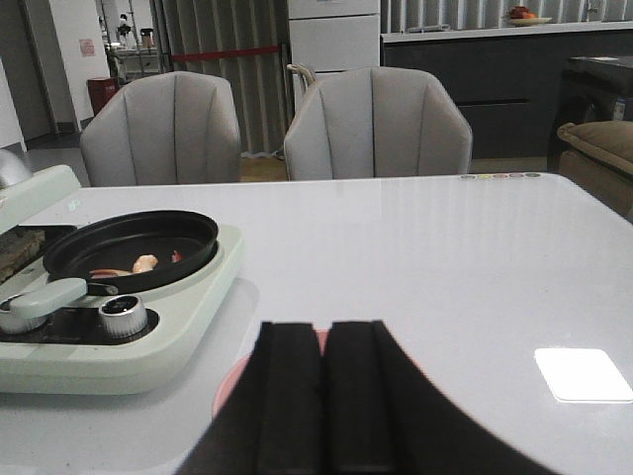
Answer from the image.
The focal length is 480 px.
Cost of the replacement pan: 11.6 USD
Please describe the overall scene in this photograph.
A white table stands in an indoor space, with a pale green cooking appliance holding a black pan on its left side and a pink round object partly hidden behind the dark gripper at the bottom. Two grey upholstered chairs are placed at the far side of the table. Behind them are dark and white cabinets and a counter with a light top.
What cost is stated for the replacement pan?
The stated cost of the replacement pan is 11.6 USD.
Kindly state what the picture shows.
The picture shows a robot gripper's view of a white table with a pale green stove-like appliance and black pan on it, and grey chairs behind.
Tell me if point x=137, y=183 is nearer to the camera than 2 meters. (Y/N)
Y
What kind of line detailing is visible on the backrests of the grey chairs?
Vertical seams
